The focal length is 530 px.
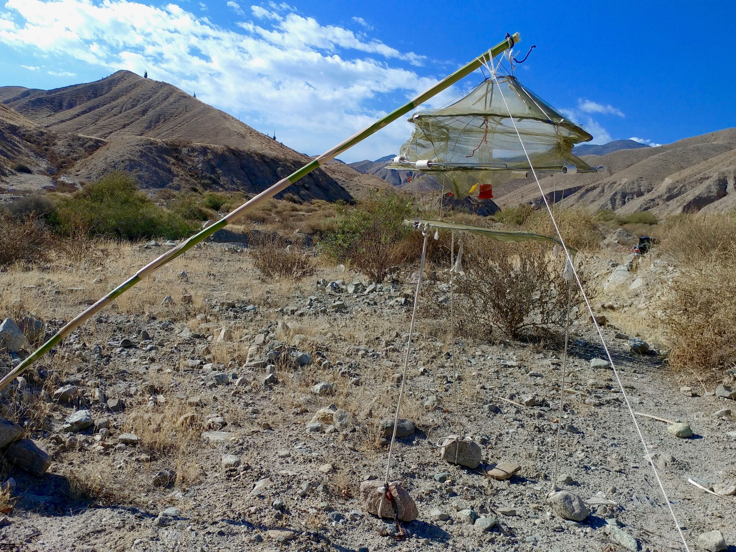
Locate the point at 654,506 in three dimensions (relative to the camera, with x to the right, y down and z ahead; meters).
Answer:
(1.61, 1.30, 3.15)

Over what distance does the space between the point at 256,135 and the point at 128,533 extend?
213 ft

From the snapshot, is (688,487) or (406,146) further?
(406,146)

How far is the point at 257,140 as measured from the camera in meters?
59.9

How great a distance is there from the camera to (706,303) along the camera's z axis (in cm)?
543

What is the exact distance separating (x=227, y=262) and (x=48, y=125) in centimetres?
6472

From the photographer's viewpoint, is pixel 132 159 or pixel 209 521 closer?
pixel 209 521

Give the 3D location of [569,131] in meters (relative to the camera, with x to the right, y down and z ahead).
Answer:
(1.29, -0.94, 3.57)

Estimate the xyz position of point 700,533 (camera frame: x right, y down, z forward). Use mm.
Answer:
(1709, 1328, 2903)

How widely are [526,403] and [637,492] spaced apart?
1.30m

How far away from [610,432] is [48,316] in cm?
540

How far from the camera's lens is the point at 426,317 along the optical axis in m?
6.78

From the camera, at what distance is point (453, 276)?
6.41 meters

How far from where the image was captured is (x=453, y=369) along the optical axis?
5.19m

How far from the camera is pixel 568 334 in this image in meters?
5.92

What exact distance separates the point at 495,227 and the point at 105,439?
9.65 metres

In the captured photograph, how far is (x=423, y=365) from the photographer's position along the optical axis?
5.33 metres

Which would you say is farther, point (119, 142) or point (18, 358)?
point (119, 142)

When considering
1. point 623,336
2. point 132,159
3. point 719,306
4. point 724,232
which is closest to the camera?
point 719,306

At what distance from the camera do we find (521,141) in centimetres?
248

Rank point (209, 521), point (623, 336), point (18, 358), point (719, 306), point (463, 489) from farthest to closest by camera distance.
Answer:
point (623, 336) > point (719, 306) > point (18, 358) > point (463, 489) > point (209, 521)

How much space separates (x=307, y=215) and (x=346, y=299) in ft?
68.9

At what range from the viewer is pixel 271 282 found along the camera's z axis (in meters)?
9.30
